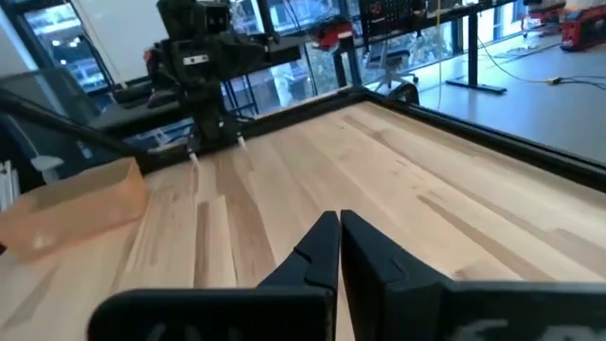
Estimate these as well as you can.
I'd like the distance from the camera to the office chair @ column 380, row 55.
It's about 357.7 centimeters away.
